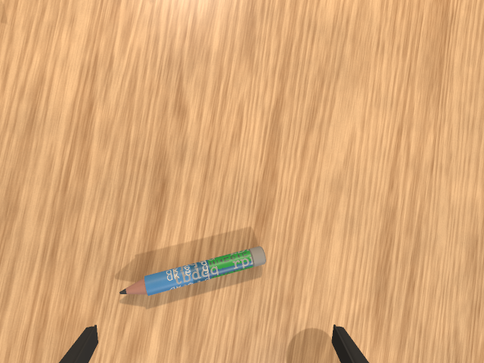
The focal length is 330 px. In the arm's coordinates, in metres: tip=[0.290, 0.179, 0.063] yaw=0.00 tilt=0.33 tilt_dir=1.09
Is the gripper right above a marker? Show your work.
Marker: pixel (197, 272)
Where the gripper would land: (193, 270)
Gap right in the picture: about 0.002 m
Gap up in the picture: about -0.001 m
Picture right, in the arm's axes = (cos(yaw), sin(yaw)) = (cos(0.00), sin(0.00)) = (1.000, 0.000)
Picture up, in the arm's axes = (-sin(yaw), cos(yaw)) = (0.000, 1.000)
Move = gap right * picture right + gap up * picture up = 0.002 * (1.000, 0.000) + (-0.001) * (0.000, 1.000) = (0.002, -0.001) m
New position = tip + move = (0.290, 0.179) + (0.002, -0.001) = (0.292, 0.178) m
Distance to move = sqrt(0.002^2 + (-0.001)^2) = 0.002 m
Lined up (within 0.02 m)? 0.002 < 0.02, so yes
